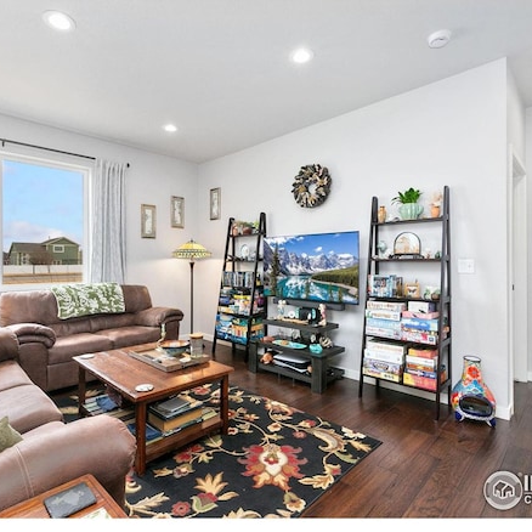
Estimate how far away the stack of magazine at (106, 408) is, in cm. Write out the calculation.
Edges: (84, 403), (134, 411)
Real span ≈ 36.3 cm
Span in pixels = sqrt((134 - 84)^2 + (411 - 403)^2) = 51 px
Focal length ≈ 330 px
Distance from the camera = focal length * real span / span in pixels = 330 * 36.3 / 51 = 234.9 cm
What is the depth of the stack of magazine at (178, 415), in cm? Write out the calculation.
Edges: (149, 424), (202, 402)
Real span ≈ 36.9 cm
Span in pixels = sqrt((202 - 149)^2 + (424 - 402)^2) = 57 px
Distance from the camera = focal length * real span / span in pixels = 330 * 36.9 / 57 = 213.6 cm
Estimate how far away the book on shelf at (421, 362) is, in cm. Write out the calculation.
Edges: (405, 361), (437, 364)
Real span ≈ 25.1 cm
Span in pixels = sqrt((437 - 405)^2 + (364 - 361)^2) = 32 px
Distance from the camera = focal length * real span / span in pixels = 330 * 25.1 / 32 = 258.8 cm
